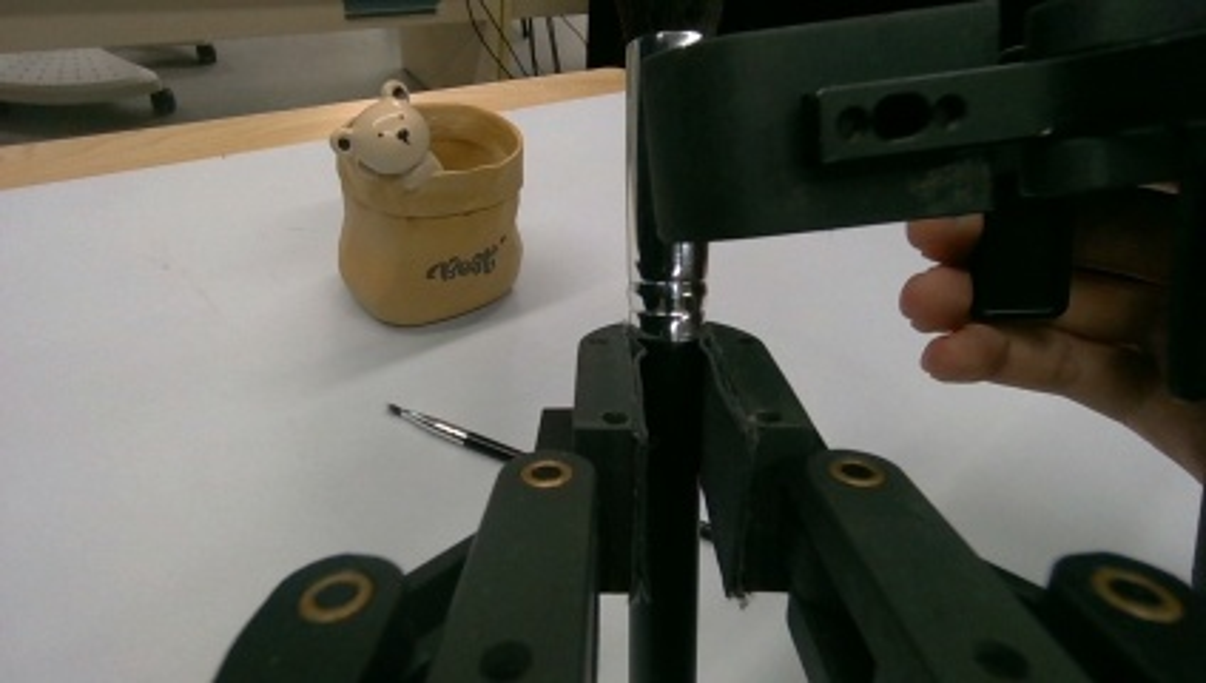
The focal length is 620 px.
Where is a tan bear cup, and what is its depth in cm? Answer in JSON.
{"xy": [428, 240], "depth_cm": 25.7}
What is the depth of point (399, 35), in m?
2.148
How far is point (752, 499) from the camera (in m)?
0.073
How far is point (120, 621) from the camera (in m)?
0.182
